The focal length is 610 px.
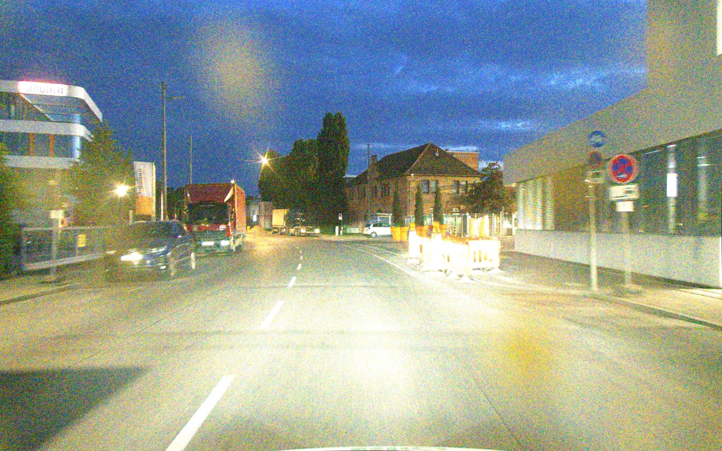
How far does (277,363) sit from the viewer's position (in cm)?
676

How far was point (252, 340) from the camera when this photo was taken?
8070mm

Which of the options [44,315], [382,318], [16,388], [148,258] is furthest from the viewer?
[148,258]

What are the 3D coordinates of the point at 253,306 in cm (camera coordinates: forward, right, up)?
(1139, -213, -152)

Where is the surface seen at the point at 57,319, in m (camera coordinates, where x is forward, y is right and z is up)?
(10.64, -5.42, -1.63)

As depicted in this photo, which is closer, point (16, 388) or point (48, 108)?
point (16, 388)

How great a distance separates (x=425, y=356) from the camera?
7.18 meters

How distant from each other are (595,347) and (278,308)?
218 inches

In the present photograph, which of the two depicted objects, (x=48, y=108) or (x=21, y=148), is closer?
(x=21, y=148)

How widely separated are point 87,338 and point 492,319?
242 inches

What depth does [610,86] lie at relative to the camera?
13047 mm

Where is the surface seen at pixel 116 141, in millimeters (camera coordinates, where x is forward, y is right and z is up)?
(46314, -19071, 5846)

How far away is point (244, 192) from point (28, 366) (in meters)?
32.0

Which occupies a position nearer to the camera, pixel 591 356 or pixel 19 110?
pixel 591 356

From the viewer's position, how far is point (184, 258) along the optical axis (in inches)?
776

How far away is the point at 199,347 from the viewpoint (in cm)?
769

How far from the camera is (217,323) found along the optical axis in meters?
9.52

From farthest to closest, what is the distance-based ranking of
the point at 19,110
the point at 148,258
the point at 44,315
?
the point at 19,110
the point at 148,258
the point at 44,315

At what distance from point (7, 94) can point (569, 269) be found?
210 ft

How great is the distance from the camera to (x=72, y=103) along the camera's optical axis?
71.1 m

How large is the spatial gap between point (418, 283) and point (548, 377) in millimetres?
9887

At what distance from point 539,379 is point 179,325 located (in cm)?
561

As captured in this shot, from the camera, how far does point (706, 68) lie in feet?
47.0
